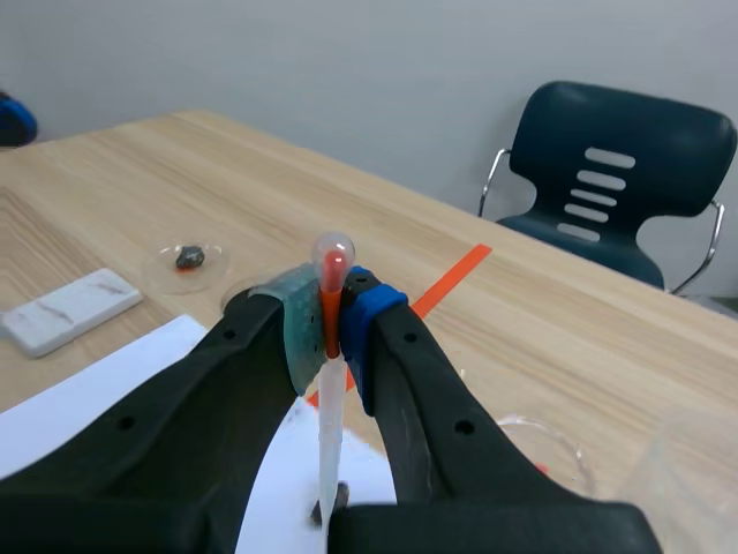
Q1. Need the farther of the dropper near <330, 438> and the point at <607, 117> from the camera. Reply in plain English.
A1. The point at <607, 117>, by depth.

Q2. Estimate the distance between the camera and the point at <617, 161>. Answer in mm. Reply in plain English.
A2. Its depth is about 1040 mm.

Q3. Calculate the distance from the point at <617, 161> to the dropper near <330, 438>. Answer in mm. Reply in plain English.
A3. Best guess: 1117 mm.

